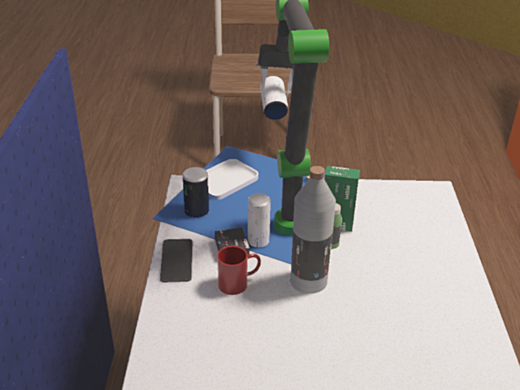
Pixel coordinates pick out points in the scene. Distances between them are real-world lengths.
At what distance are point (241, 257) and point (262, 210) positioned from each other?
0.424ft

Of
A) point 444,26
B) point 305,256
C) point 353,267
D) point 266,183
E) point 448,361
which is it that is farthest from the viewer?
point 444,26

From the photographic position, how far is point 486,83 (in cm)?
419.9

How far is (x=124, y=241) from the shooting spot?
9.485ft

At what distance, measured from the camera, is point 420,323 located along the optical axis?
1481mm

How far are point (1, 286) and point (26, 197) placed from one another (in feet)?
0.715

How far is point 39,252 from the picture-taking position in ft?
5.136

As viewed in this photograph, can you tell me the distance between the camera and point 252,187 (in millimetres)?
1893

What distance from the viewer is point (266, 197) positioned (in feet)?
5.324

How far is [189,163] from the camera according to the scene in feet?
11.150

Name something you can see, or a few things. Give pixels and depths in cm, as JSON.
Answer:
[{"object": "bottle", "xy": [312, 234], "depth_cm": 145.2}, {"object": "mug", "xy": [234, 274], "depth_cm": 150.9}]

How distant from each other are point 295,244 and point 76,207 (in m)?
0.695

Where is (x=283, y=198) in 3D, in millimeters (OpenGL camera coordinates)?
(60, -9, -1682)

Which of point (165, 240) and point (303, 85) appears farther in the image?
point (165, 240)

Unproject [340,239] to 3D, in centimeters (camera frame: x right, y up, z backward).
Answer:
(20.5, -11.2, -171.6)

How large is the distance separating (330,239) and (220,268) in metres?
0.253

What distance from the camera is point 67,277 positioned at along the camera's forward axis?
179.8cm

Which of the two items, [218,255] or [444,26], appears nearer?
[218,255]
